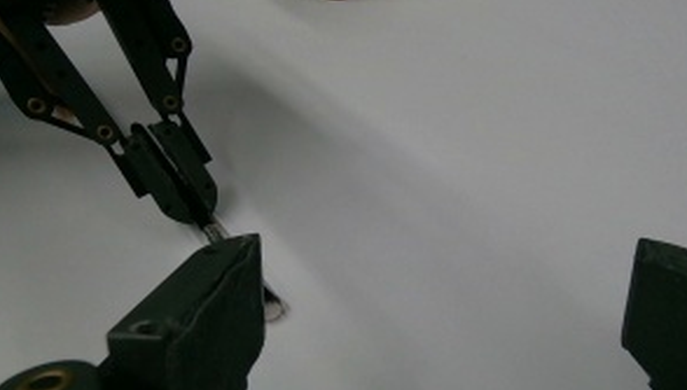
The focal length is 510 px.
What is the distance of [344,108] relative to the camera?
0.909ft

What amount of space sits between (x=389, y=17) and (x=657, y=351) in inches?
11.75

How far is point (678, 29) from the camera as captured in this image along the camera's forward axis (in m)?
0.282

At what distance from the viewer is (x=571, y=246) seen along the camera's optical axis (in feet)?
0.617

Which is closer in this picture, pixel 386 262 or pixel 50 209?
pixel 386 262

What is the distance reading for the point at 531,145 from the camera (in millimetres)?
232

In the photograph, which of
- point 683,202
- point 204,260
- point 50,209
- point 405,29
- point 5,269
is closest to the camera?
point 204,260

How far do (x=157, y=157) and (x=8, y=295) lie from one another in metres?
0.085

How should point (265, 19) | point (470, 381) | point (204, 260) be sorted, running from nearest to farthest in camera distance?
point (204, 260) → point (470, 381) → point (265, 19)

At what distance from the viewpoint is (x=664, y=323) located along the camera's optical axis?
0.080 metres

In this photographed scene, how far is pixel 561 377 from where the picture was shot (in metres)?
0.153

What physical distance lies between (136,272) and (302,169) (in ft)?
0.278

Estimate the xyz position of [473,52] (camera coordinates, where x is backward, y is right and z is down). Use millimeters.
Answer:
(-296, 76, -83)

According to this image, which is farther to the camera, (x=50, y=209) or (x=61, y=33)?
(x=61, y=33)

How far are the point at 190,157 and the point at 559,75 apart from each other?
0.192m

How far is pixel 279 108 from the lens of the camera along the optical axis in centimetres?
28.7

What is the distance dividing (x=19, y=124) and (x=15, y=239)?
10.1cm

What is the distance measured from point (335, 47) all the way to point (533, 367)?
23.3cm

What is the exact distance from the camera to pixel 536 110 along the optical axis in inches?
9.81

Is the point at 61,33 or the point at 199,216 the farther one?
the point at 61,33

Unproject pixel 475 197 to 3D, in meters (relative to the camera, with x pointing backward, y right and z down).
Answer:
(-0.215, 0.057, 0.001)

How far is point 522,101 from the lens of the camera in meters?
0.257

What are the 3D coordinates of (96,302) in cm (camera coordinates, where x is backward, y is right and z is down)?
(-21.0, -9.7, 4.3)
